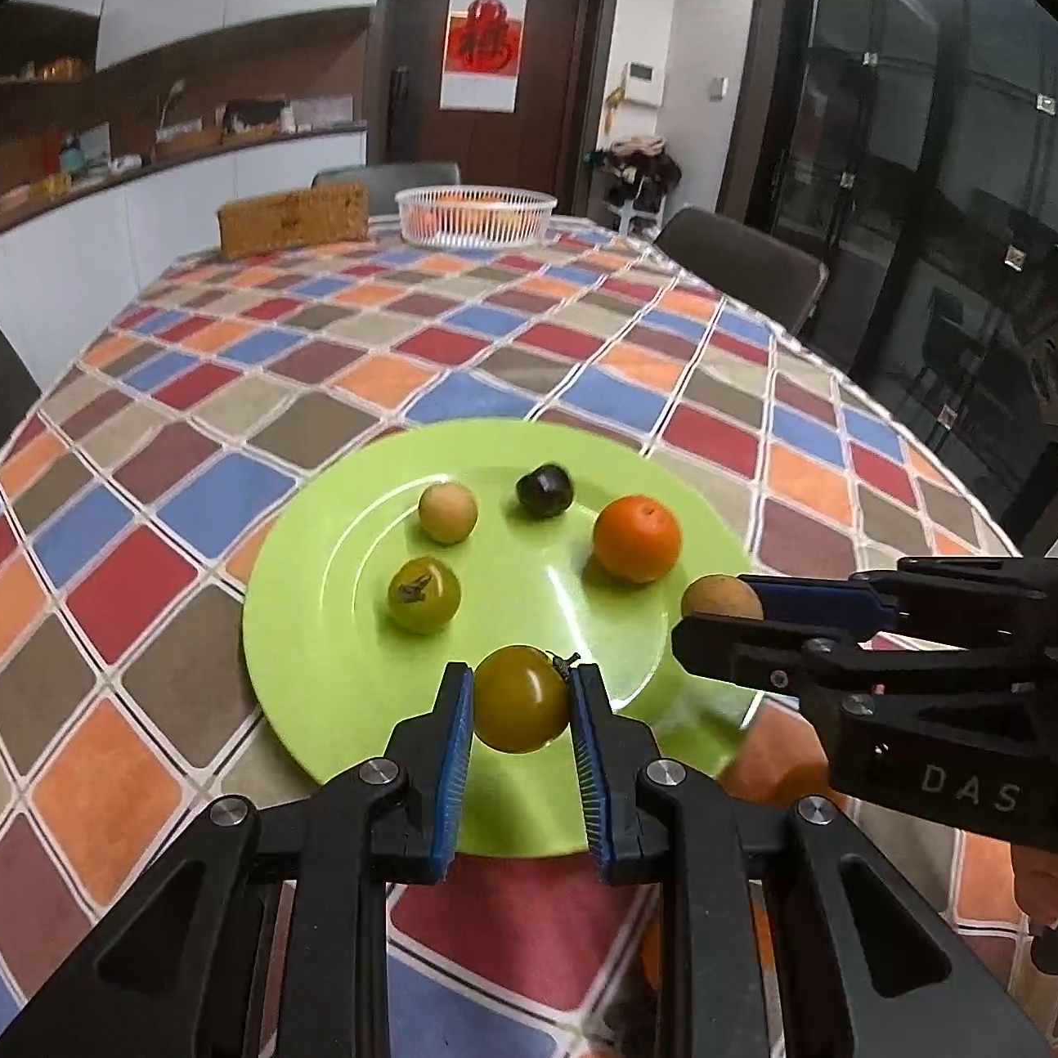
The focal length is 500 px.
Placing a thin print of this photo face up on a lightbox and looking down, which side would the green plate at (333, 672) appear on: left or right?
left

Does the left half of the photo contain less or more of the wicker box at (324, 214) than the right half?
more

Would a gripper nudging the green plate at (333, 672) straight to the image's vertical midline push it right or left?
right

